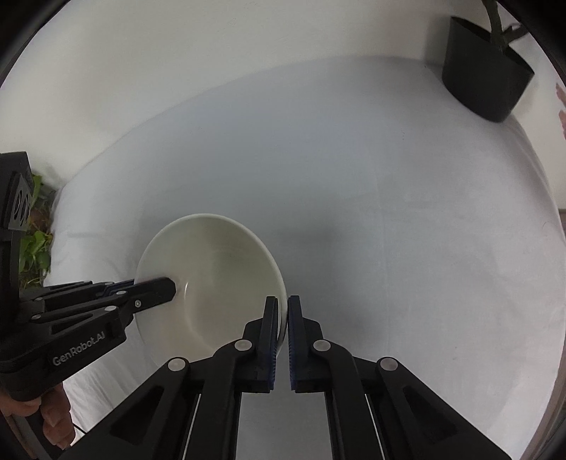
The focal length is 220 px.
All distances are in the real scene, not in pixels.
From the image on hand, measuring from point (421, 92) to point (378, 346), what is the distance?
248 millimetres

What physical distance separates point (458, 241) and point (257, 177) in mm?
162

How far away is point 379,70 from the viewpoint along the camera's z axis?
177 millimetres

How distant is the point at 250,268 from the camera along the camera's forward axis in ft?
0.47

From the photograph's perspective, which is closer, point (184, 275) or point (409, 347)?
point (409, 347)

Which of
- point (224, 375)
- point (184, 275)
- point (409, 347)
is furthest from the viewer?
point (184, 275)

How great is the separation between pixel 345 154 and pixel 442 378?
180mm

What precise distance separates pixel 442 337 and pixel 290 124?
210 millimetres

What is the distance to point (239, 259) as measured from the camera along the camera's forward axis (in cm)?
14.7

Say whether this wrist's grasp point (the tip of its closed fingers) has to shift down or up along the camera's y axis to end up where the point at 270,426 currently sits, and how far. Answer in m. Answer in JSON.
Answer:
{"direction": "down", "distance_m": 0.092}

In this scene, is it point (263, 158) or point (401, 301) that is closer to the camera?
point (401, 301)

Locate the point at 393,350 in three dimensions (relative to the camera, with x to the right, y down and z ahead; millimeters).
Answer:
(68, 66, 113)

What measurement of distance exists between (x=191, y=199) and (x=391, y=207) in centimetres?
16.2

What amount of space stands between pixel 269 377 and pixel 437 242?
0.13m

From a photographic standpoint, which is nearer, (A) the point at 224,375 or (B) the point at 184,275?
(A) the point at 224,375

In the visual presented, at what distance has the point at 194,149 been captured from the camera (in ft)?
0.65

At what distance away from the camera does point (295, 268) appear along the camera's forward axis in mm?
142

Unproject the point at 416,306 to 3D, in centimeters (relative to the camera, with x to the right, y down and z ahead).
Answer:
(8.3, 4.0, 11.7)

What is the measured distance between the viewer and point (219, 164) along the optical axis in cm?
18.3

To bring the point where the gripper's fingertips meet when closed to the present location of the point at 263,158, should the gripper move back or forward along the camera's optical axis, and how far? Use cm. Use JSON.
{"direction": "forward", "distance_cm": 4.4}

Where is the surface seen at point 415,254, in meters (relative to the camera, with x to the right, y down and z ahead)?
(0.086, 0.007, 0.126)

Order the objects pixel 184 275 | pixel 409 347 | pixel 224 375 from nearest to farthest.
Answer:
pixel 224 375 < pixel 409 347 < pixel 184 275

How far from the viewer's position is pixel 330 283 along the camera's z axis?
135 millimetres

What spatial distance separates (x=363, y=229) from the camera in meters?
0.14

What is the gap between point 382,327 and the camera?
11.9 cm

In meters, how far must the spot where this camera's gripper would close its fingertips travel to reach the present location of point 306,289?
0.02

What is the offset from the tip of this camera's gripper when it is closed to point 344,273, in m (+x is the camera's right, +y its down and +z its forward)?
(0.036, -0.018, 0.005)
